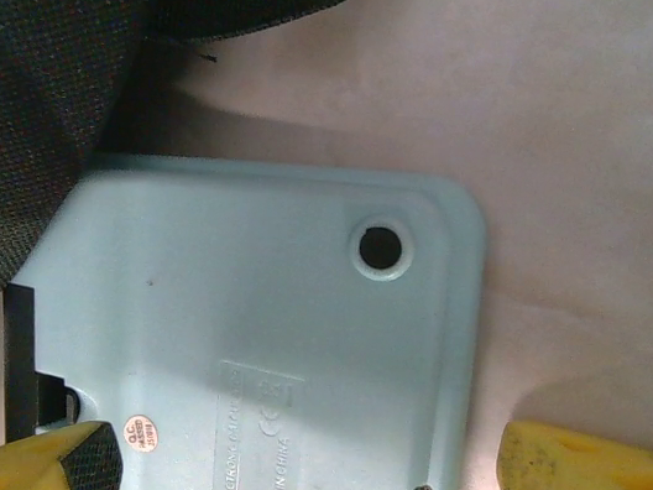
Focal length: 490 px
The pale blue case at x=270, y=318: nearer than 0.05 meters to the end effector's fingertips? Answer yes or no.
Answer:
yes
